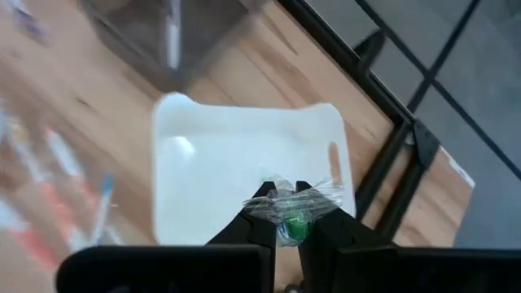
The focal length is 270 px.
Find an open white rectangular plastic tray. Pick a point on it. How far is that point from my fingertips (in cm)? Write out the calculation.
Where the fingertips would meet: at (286, 192), depth ≈ 10.9 cm
Open white rectangular plastic tray: at (243, 176), depth ≈ 32.0 cm
Ahead = object depth − fingertip depth = 32.0 − 10.9 = 21.1 cm
Right of the fingertips ≈ -3.1 cm
Down from the fingertips ≈ 1.6 cm
Distance = √(ahead² + right² + down²) = √(21.1² + (-3.1)² + 1.6²) = 21.4 cm
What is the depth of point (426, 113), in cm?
176.1
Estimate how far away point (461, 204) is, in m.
0.448
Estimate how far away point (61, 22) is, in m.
0.288
